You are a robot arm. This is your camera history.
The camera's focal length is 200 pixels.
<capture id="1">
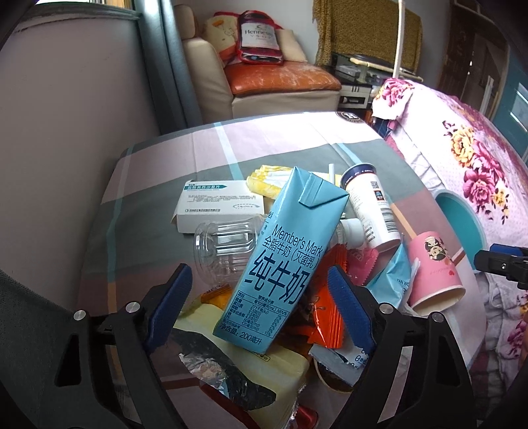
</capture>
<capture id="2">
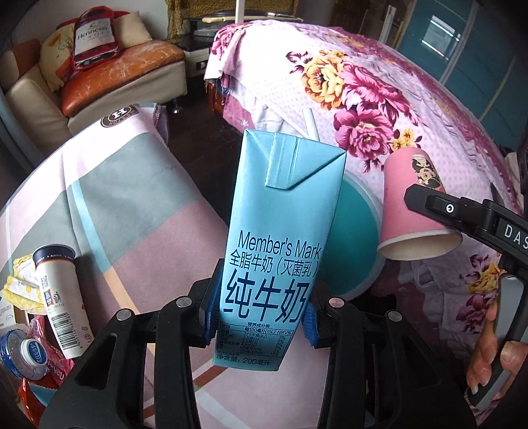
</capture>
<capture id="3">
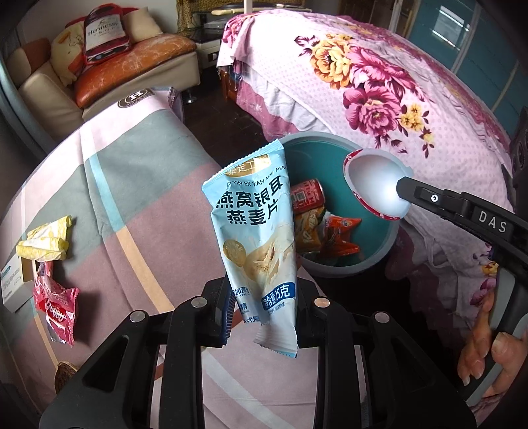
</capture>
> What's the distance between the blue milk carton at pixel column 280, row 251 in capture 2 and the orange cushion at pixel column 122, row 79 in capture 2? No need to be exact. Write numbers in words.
ninety-eight centimetres
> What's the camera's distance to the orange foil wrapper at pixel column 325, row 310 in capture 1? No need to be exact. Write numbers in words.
eleven centimetres
